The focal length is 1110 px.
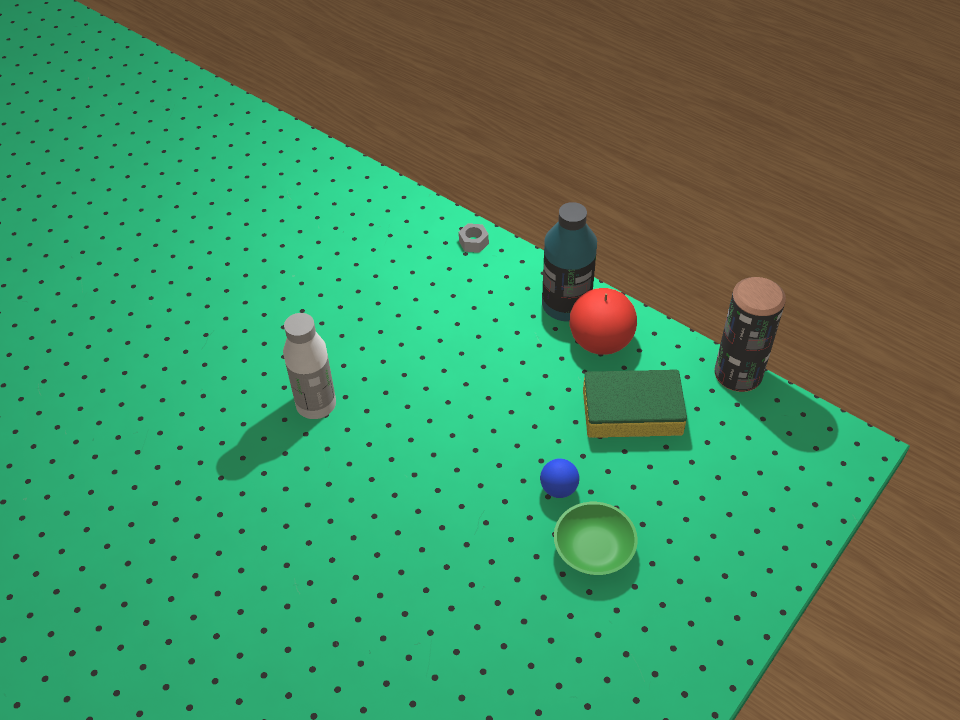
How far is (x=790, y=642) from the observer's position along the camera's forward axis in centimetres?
186.1

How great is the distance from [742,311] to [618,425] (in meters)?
0.173

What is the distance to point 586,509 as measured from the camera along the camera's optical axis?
1108 mm

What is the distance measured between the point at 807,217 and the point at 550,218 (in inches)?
22.75

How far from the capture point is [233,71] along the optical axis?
2870mm

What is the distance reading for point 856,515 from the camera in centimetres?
111.6

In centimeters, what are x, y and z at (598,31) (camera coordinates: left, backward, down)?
(-31.5, -295.7, -87.4)

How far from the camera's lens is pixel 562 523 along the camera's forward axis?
109.7 cm

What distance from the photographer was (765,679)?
5.975 feet

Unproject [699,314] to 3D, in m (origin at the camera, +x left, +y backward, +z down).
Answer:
(-0.459, -2.323, -0.095)

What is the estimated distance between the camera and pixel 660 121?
271.9 centimetres

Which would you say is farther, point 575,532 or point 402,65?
point 402,65

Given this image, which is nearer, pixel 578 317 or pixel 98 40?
pixel 578 317

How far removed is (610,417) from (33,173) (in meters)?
0.840

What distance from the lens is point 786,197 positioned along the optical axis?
254.3 cm

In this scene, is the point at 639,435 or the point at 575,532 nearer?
the point at 575,532

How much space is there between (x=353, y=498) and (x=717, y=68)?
206.5 cm
